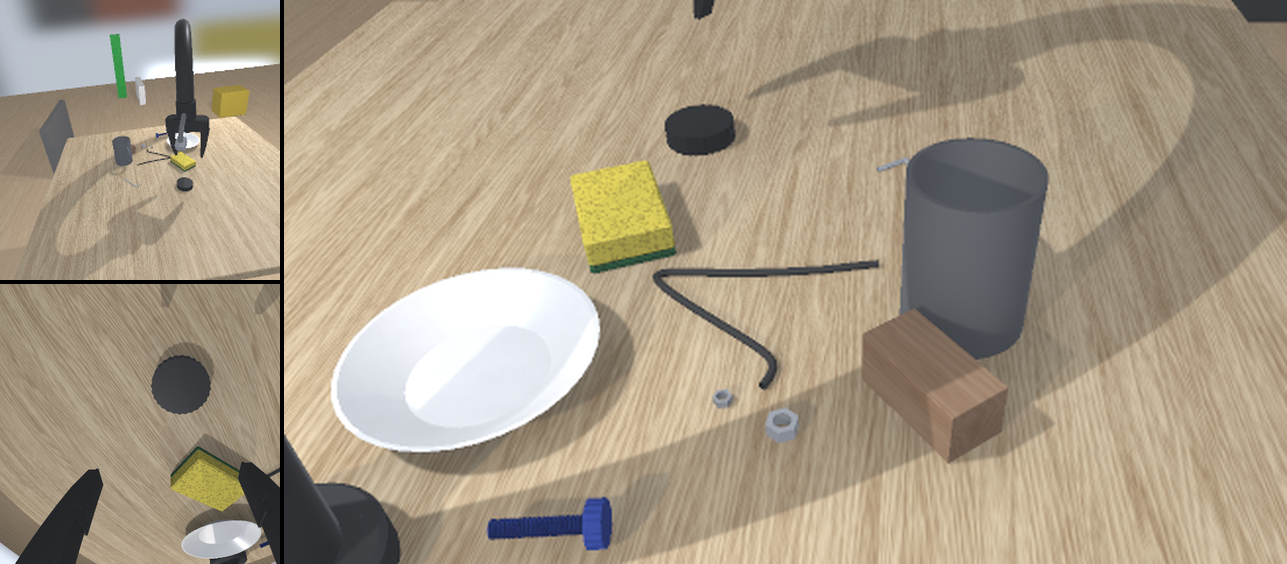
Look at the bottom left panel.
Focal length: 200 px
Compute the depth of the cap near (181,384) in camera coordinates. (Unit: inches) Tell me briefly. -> From where the picture was taken, the cap near (181,384) is about 7.4 inches away.
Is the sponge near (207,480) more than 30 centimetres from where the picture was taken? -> No.
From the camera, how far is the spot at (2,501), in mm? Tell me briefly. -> The spot at (2,501) lies at roughly 1879 millimetres from the camera.
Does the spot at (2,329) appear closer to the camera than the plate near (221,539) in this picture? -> Yes.
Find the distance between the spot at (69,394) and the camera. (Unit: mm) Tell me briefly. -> The depth of the spot at (69,394) is 230 millimetres.
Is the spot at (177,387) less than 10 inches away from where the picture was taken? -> Yes.
